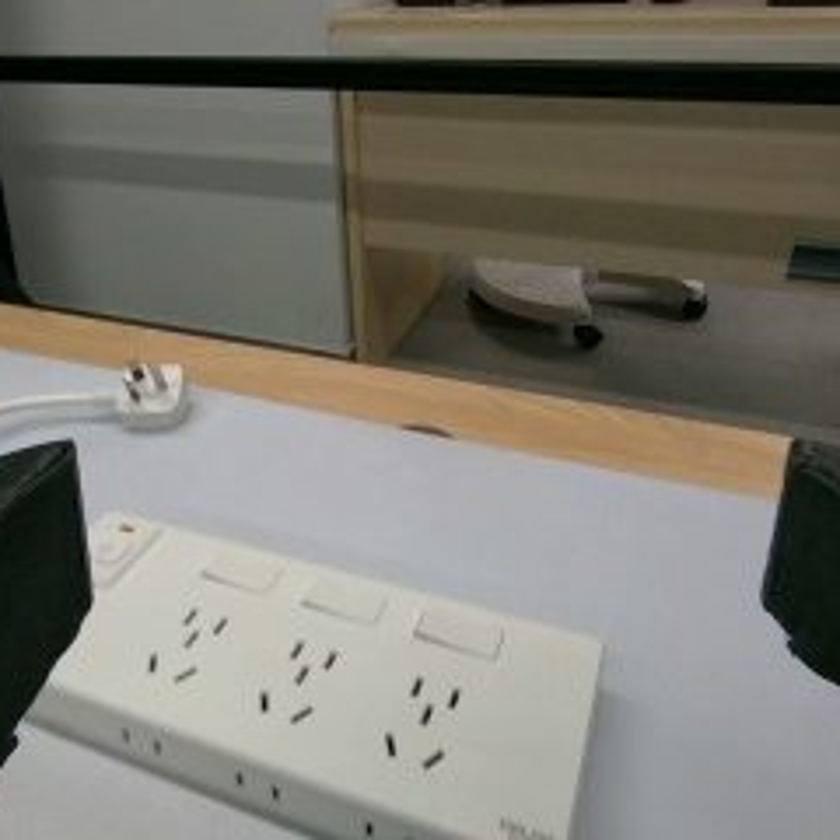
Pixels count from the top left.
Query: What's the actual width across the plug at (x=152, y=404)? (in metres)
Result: 0.040 m.
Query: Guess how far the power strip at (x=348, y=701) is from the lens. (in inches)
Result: 9.6 in.
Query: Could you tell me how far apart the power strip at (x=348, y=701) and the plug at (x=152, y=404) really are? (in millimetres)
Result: 232 mm.
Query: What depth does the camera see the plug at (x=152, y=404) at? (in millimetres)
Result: 422 mm.
